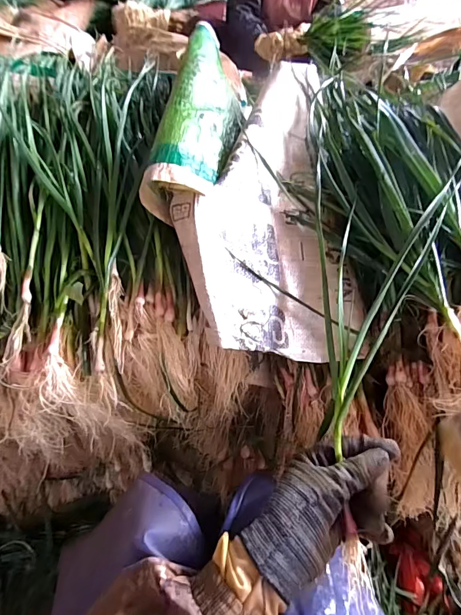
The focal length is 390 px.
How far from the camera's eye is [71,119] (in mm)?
536

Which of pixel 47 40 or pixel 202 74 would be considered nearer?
pixel 202 74

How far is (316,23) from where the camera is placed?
1118mm

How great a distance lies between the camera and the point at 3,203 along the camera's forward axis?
0.478 m

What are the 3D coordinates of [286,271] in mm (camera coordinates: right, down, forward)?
(65, -42, 450)

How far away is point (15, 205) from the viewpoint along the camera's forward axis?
0.477m

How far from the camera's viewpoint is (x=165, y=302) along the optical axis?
16.87 inches

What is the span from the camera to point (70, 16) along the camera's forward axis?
2.207 meters

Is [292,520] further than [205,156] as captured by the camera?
No

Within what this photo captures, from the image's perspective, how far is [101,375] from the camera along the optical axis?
0.420m

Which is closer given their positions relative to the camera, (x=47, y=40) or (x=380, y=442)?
(x=380, y=442)

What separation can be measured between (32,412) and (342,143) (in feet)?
1.657

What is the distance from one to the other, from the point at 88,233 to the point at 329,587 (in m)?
0.438

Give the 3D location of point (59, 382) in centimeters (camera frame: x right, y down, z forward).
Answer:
(-18.6, 8.1, 42.0)

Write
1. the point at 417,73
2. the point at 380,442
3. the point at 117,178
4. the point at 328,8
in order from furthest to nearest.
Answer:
the point at 328,8
the point at 417,73
the point at 117,178
the point at 380,442

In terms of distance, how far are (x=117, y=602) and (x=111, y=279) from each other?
0.299 metres

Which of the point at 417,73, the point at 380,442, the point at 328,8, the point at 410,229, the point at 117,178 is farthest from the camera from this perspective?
the point at 328,8

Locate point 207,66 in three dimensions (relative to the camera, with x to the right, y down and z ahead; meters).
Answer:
(-0.036, -0.380, 0.609)

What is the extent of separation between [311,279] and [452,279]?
14.9cm

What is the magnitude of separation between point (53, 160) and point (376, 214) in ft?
1.336

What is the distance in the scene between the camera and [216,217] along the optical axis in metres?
0.429

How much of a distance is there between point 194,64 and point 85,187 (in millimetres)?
266

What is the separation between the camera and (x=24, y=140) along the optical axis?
0.507 metres
